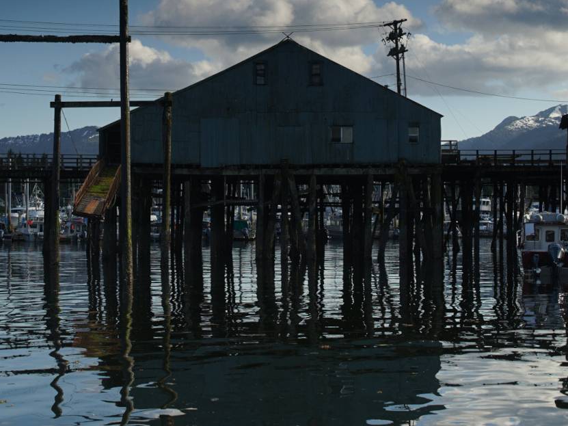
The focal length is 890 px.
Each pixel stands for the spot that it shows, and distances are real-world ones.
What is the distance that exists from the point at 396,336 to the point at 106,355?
683 centimetres

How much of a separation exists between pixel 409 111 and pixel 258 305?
23.0 metres

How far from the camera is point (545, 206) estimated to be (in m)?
62.5

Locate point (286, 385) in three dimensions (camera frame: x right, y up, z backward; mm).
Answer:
(33, -2879, -14923)

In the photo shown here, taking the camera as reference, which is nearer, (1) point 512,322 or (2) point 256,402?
(2) point 256,402

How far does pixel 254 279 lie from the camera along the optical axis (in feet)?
129

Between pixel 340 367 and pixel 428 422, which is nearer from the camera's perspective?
pixel 428 422

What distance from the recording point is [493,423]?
500 inches

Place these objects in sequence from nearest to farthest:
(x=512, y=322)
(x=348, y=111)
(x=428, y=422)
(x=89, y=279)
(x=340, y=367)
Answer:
(x=428, y=422) < (x=340, y=367) < (x=512, y=322) < (x=89, y=279) < (x=348, y=111)

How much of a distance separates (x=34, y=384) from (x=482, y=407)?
23.8ft

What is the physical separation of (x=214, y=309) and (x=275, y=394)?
1255 centimetres

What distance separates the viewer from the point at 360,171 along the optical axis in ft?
156

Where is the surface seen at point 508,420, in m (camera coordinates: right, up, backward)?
(3.18, -2.95, -12.86)

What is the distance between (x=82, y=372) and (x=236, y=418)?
4.24m

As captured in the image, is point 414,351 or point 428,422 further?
point 414,351

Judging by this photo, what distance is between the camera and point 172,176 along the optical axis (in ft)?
167

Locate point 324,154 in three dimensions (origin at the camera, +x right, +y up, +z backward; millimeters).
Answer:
(2138, 3123, -47615)

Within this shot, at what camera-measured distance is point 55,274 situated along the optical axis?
41167mm

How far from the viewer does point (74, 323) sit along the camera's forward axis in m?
22.9

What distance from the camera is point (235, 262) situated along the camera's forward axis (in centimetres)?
5557

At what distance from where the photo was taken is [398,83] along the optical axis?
70.9m

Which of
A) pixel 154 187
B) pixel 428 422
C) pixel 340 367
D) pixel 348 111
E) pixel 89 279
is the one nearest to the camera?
pixel 428 422

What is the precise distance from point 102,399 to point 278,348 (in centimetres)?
576
